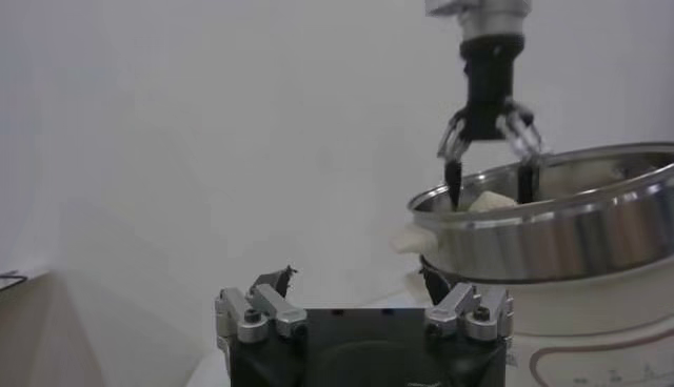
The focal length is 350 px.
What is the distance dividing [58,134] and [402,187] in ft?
2.09

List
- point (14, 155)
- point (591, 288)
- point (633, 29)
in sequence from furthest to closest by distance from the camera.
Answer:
point (633, 29) → point (14, 155) → point (591, 288)

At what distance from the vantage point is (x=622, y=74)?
2.357 ft

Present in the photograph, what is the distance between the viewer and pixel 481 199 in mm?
495

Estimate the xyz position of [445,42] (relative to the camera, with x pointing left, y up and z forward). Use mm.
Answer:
(-211, 300, 679)

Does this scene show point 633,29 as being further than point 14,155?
Yes

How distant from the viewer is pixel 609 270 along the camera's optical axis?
0.28 meters

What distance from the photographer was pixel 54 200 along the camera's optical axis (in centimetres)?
61.5

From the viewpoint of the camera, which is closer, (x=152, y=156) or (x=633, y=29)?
(x=152, y=156)

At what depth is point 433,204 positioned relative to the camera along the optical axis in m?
0.49

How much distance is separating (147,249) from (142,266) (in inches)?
1.34

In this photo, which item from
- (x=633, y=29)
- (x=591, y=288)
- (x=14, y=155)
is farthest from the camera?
(x=633, y=29)

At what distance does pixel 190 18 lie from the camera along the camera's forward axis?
0.61 metres

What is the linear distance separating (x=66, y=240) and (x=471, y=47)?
2.391ft

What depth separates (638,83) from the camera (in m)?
0.72

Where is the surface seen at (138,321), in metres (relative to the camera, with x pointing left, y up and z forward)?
(0.386, -0.243, 0.661)

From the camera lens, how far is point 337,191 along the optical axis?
687 millimetres

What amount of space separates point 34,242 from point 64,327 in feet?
0.55

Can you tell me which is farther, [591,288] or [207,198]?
[207,198]

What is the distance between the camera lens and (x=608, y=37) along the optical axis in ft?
2.32

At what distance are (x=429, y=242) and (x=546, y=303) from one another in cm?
11.4

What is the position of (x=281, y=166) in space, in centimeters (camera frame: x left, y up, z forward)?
(11.0, 5.4, 66.7)

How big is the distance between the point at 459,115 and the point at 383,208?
1.054 feet
